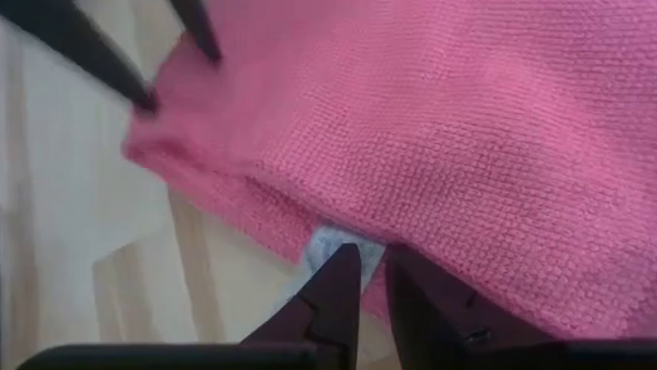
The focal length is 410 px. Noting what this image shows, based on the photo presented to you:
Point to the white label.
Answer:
(330, 242)

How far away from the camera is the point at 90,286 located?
0.165 m

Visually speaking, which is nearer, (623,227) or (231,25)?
(623,227)

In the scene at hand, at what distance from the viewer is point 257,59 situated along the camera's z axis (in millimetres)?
139

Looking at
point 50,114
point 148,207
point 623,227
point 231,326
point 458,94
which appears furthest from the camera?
point 50,114

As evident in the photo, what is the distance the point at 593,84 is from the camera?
0.096 metres

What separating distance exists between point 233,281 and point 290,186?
0.049 metres

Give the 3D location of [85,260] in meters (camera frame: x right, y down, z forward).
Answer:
(-0.102, 0.032, 0.170)

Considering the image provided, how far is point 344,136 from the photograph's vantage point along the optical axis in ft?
0.373

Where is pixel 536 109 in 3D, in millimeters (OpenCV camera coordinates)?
(49, -18, 96)

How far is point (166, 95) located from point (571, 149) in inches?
4.83

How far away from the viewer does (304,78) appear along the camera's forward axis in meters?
0.129

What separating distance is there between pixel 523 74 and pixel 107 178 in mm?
168

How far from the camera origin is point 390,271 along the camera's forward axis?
100 mm

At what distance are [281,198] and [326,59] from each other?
46mm

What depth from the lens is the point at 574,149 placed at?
0.092m

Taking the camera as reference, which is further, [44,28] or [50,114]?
[50,114]

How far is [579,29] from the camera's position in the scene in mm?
98
